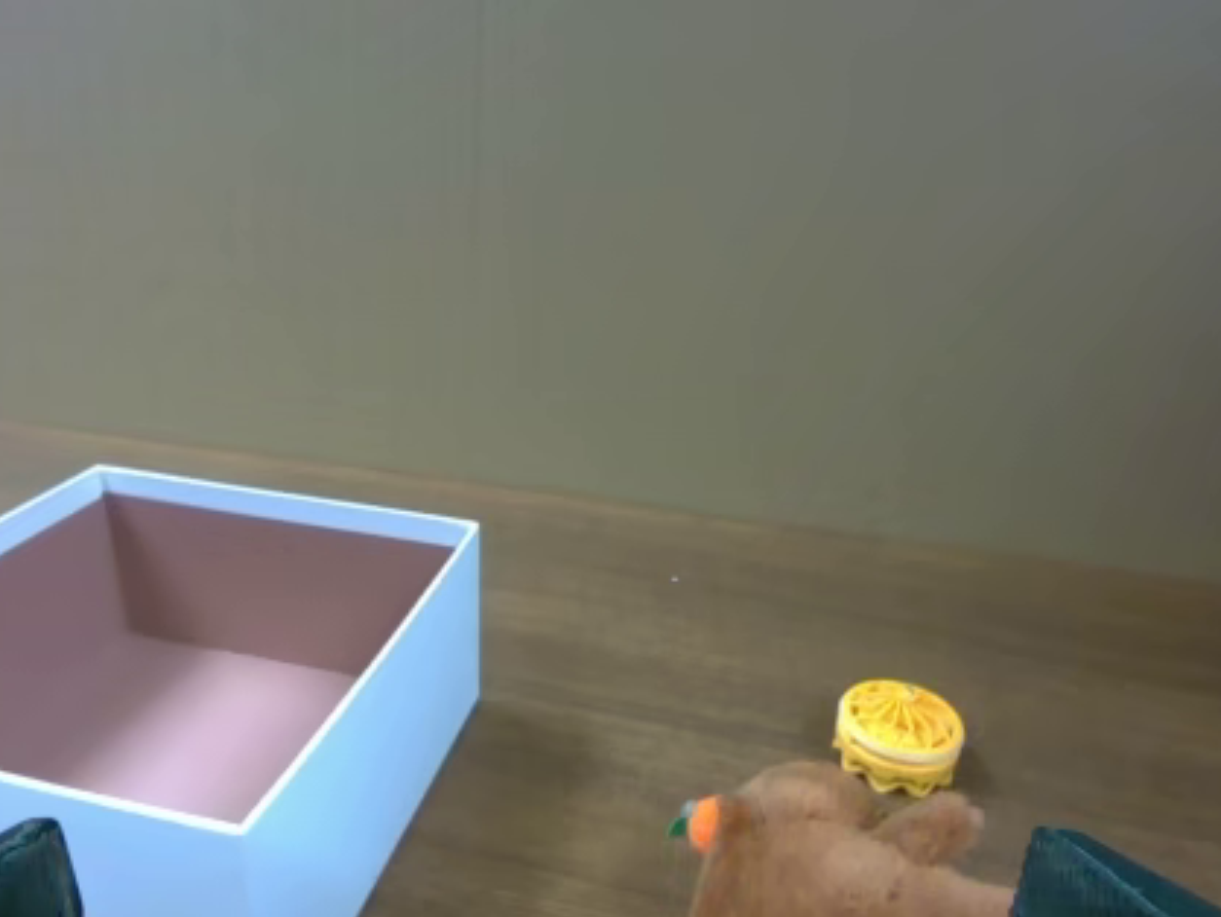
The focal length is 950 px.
To get to the box at [165, 667] in this view, which way must the yellow disc toy slide, left or right?
left
So the gripper opens to 3.8 in. Is the yellow disc toy too wide for it? Reply YES or NO.
NO
